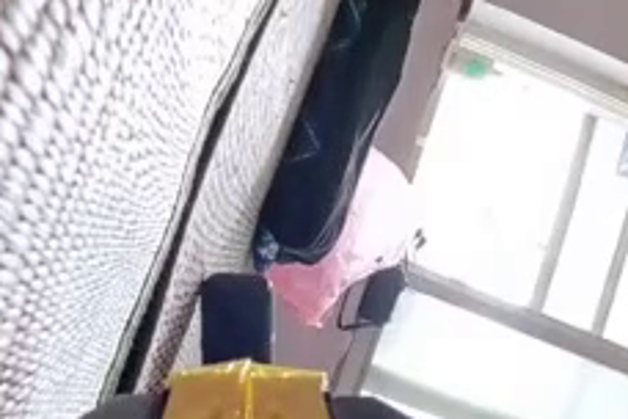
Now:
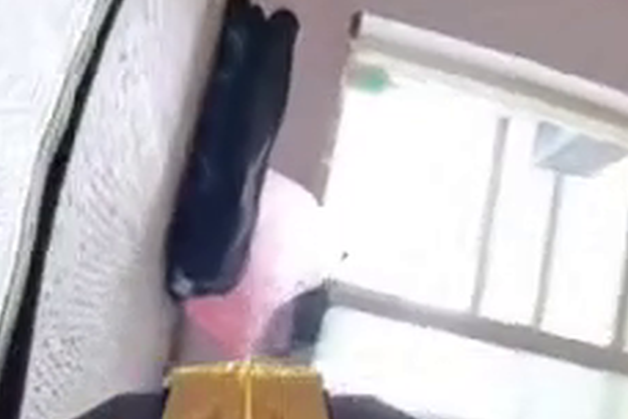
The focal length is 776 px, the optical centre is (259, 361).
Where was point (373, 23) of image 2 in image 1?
[482, 8]
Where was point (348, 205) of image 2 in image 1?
[432, 188]
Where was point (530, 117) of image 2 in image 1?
[622, 122]
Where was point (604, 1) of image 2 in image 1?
out of view
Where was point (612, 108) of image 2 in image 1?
out of view
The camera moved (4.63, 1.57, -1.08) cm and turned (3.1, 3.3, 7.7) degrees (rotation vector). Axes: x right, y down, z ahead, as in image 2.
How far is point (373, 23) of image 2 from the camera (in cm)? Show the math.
In image 1: (482, 8)
Lens distortion: too large to triangulate
Depth by eye ~ 202.4 cm
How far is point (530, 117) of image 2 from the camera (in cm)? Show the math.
In image 1: (622, 122)
Lens distortion: too large to triangulate
Depth by eye ~ 217.2 cm
